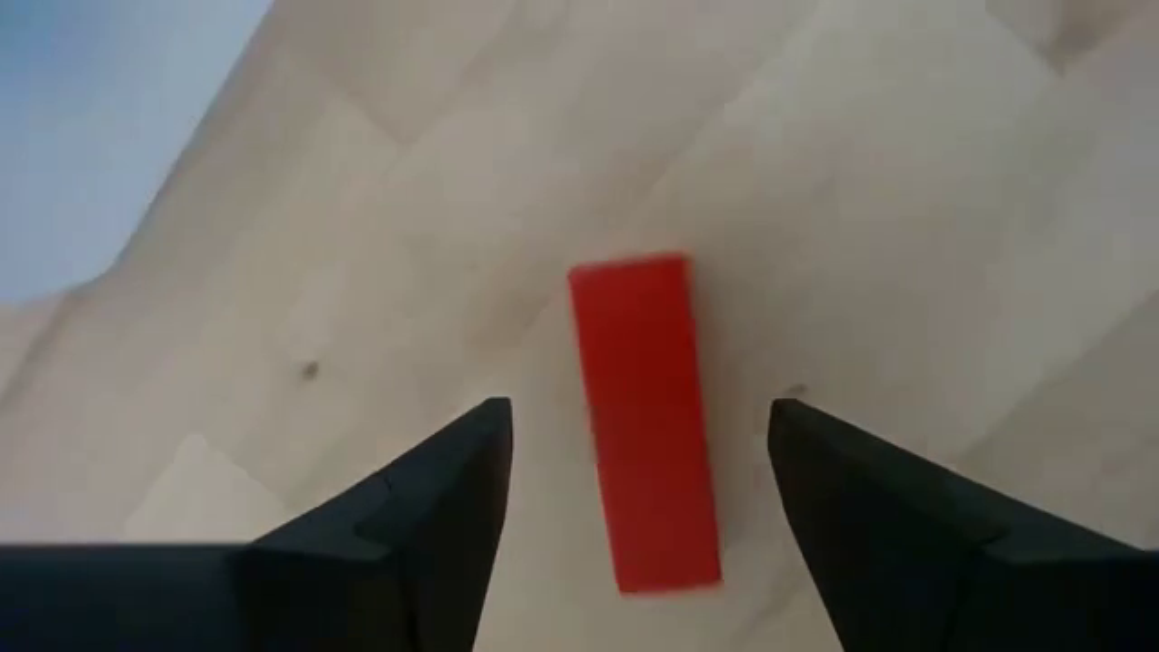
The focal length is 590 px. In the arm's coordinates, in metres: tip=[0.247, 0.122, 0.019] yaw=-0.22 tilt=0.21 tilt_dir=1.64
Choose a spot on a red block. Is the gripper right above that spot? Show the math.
Red block: pixel (629, 292)
Where the gripper would land: (637, 414)
Offset right in the image: about -0.002 m
Offset up in the image: about 0.026 m
Image right, in the arm's axes = (cos(yaw), sin(yaw)) = (cos(-0.22), sin(-0.22)) = (0.976, -0.218)
Image up, in the arm's axes = (-sin(yaw), cos(yaw)) = (0.218, 0.976)
Move = offset right * image right + offset up * image up = -0.002 * (0.976, -0.218) + 0.026 * (0.218, 0.976) = (0.004, 0.026) m
Target = tip + move = (0.247, 0.122) + (0.004, 0.026) = (0.251, 0.148) m
Length of the move = sqrt(0.004^2 + 0.026^2) = 0.026 m
Lined up (within 0.02 m)? 0.026 >= 0.02, so no
